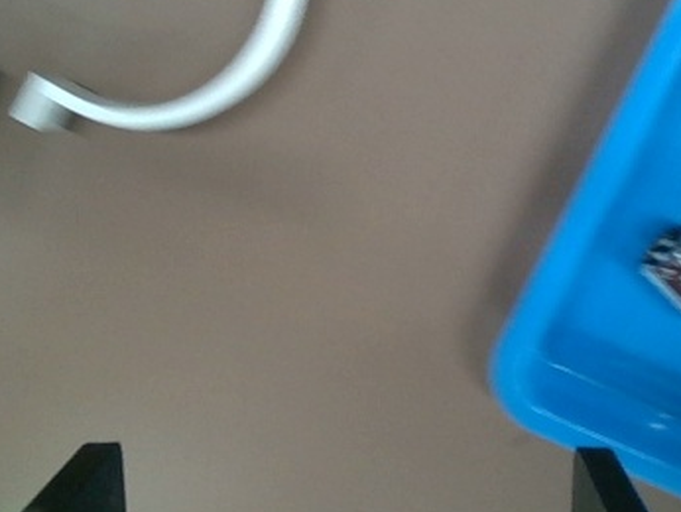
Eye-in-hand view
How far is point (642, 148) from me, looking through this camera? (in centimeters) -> It's roughly 34.0 cm from the lens.
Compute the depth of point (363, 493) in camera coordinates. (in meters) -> It's 0.439 m away.
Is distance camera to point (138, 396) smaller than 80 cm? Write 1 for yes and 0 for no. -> 1
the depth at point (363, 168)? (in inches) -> Approximately 14.7 in.
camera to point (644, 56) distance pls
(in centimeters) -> The depth is 32.8 cm.
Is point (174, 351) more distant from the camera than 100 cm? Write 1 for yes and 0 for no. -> 0
